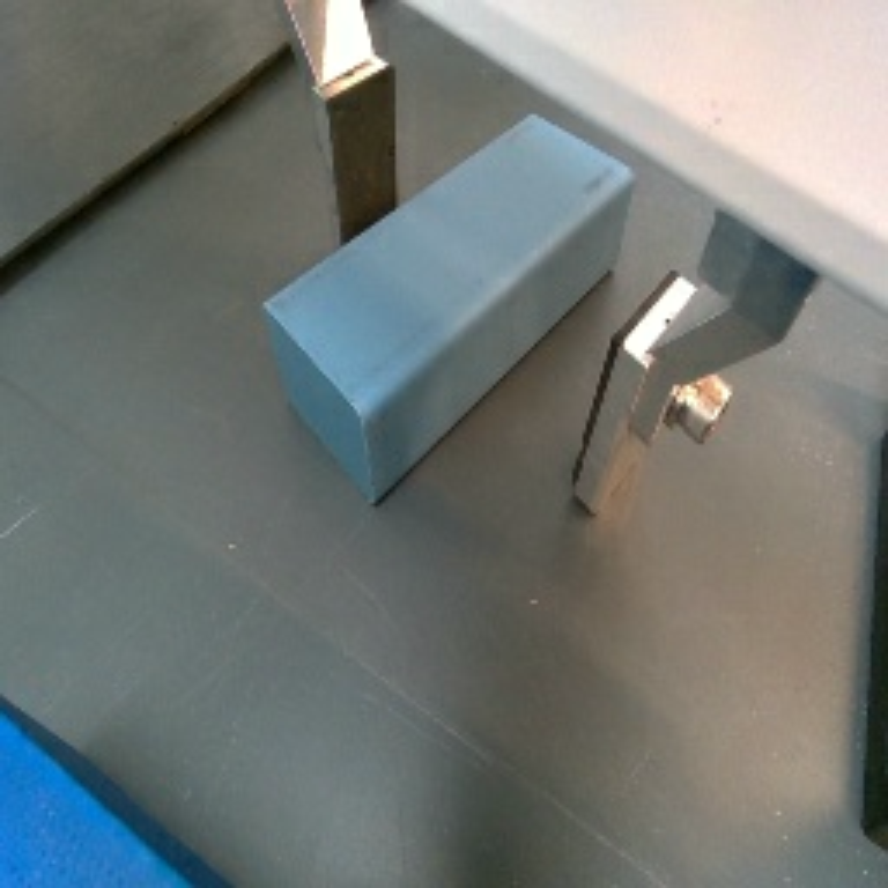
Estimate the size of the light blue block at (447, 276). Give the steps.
True span ~ 10.0 cm
Opposite edges: (305, 419), (580, 144)
Apparent span = sqrt((580 - 305)**2 + (419 - 144)**2) = 389 px
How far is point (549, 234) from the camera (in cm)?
14.0
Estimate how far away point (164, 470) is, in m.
0.14
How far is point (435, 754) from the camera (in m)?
0.10
